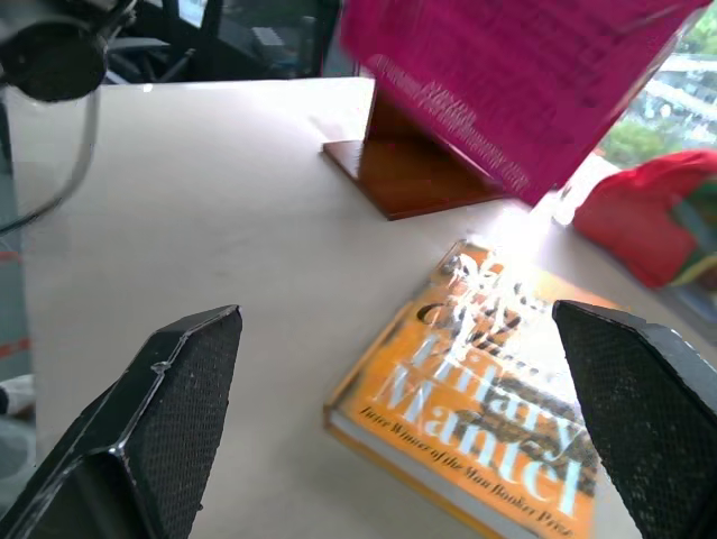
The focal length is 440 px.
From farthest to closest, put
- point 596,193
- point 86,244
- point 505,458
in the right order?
1. point 596,193
2. point 86,244
3. point 505,458

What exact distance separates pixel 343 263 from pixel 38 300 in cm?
21.9

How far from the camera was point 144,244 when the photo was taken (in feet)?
1.14

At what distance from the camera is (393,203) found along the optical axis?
1.405ft

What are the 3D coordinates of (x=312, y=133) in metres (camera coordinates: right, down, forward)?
(-0.056, -0.165, 0.532)

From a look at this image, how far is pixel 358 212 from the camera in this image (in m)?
0.42

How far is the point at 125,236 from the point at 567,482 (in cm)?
35.0

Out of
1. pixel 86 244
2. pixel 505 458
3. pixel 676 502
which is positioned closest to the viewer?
pixel 676 502

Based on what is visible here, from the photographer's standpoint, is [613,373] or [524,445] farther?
[524,445]

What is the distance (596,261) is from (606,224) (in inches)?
1.52

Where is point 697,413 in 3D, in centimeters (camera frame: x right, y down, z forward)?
(4.7, 2.0, 6.1)

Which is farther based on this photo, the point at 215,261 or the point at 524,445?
the point at 215,261

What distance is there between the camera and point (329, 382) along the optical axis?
27.7cm

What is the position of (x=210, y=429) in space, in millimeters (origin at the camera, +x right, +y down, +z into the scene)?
(-27, 30, 81)

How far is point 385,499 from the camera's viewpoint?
23.1 centimetres

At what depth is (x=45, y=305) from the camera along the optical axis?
293 millimetres

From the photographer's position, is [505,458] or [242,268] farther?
[242,268]

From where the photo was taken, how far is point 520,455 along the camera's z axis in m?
0.24

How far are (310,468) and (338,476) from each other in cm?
1.6

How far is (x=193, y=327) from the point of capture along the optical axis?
3.16 inches

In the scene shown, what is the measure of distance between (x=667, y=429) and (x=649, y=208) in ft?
1.29

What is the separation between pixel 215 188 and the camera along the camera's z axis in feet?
1.37
